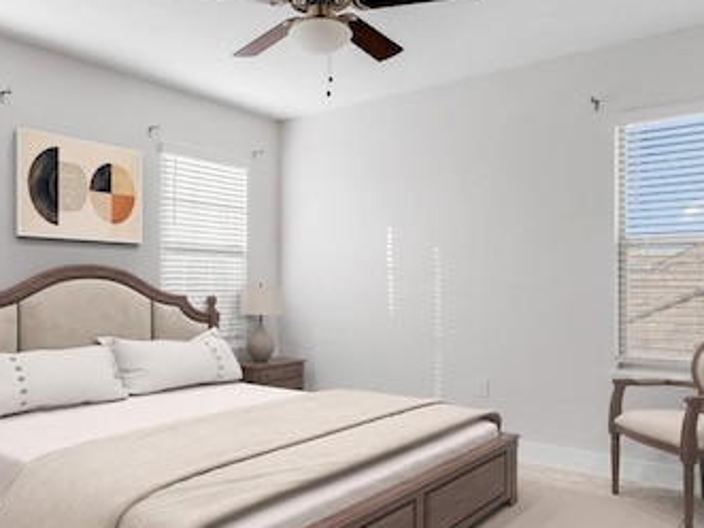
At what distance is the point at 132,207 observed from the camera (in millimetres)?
4616

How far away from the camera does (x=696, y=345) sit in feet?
13.8

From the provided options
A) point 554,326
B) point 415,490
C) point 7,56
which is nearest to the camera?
point 415,490

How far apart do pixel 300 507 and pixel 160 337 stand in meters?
2.73

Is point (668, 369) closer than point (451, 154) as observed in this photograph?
Yes

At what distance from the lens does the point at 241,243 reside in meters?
5.66

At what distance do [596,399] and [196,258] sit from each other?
3.12 metres

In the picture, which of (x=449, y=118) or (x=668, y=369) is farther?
(x=449, y=118)

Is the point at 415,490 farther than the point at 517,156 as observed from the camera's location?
No

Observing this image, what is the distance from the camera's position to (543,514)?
140 inches

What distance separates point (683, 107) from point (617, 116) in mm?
372

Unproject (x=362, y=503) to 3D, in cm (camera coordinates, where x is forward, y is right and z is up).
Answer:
(246, 3, -91)

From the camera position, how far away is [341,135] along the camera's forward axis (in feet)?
18.7

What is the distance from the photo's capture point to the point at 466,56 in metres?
4.53

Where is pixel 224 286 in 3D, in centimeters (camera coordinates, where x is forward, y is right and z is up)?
(547, -111, -19)

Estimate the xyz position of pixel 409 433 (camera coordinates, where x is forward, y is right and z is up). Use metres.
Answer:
(3.04, 0.26, -0.79)

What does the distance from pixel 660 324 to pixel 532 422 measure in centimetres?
105

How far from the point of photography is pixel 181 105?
5.11m

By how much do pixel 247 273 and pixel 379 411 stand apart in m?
2.66

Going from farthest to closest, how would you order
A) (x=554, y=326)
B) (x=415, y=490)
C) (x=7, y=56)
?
(x=554, y=326) → (x=7, y=56) → (x=415, y=490)

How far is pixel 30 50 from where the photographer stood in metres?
4.05

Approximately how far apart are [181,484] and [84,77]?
3.26 metres

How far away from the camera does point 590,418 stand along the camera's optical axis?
14.7 feet
